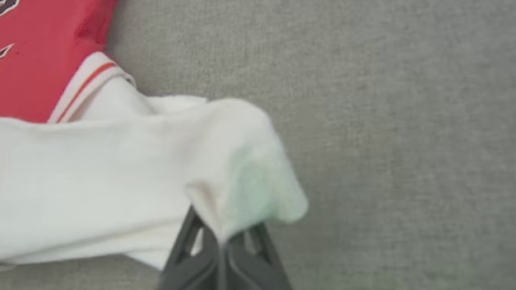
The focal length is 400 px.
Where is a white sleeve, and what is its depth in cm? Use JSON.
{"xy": [86, 184], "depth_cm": 13.5}
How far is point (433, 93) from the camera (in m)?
0.140
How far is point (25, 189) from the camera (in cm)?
14.0
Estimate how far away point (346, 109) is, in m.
0.147
